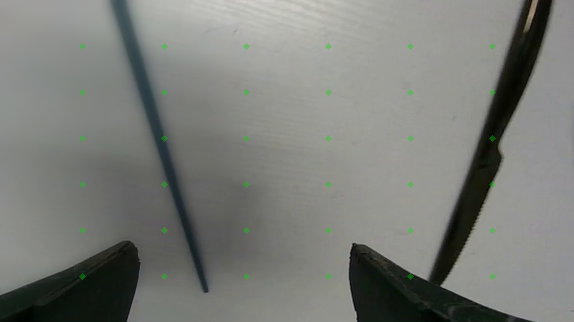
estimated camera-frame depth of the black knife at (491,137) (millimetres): 242
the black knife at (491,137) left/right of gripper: right
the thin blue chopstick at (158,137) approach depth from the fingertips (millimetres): 85
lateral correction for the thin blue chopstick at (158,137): left
